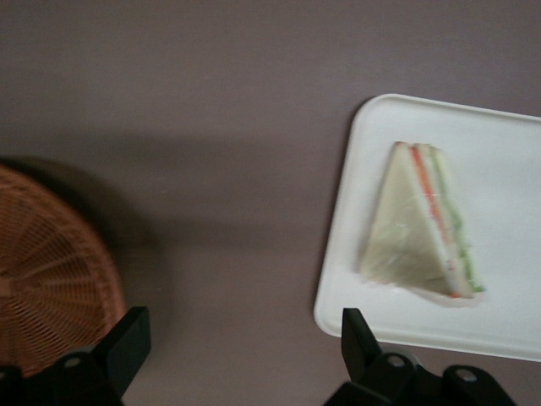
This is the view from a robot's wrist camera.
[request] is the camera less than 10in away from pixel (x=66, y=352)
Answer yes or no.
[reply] No.
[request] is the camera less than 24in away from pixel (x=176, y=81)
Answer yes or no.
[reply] Yes.
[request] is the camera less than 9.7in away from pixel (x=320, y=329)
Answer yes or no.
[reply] No.
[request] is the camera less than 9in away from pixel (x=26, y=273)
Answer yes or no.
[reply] No.
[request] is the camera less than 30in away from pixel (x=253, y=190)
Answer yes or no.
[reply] Yes.
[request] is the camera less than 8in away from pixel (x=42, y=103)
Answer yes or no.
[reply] No.
